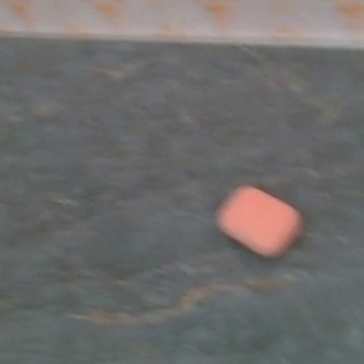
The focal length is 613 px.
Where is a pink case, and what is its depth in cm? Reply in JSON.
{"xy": [260, 219], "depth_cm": 46.9}
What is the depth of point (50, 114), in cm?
67.0
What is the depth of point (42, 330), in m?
0.497
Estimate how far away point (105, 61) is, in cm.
69.6
